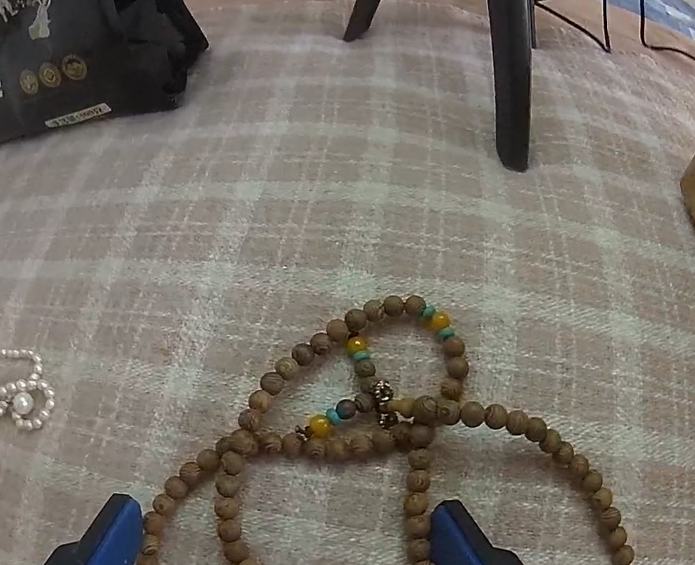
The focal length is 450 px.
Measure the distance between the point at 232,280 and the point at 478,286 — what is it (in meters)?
0.083

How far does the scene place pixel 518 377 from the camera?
12.7 cm

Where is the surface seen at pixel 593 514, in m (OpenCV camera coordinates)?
(0.075, 0.061, 0.103)

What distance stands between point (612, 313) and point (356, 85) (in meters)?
0.154

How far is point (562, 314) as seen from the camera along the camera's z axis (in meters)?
0.138

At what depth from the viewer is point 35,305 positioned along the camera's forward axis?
0.497ft

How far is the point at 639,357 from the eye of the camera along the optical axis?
128mm

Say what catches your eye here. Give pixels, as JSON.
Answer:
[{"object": "long wooden bead necklace", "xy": [385, 441]}]

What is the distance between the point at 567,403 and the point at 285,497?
0.089 m

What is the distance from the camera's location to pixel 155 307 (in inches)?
5.72

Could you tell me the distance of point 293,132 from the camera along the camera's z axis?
0.625ft

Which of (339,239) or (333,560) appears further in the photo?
(339,239)

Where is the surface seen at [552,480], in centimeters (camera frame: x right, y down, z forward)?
(6.1, 5.2, 10.9)

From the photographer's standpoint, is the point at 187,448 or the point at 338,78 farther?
the point at 338,78

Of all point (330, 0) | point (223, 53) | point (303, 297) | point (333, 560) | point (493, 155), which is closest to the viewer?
point (333, 560)

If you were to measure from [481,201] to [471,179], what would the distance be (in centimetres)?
1.2

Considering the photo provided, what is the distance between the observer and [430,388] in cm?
12.6

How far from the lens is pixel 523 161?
0.179 meters
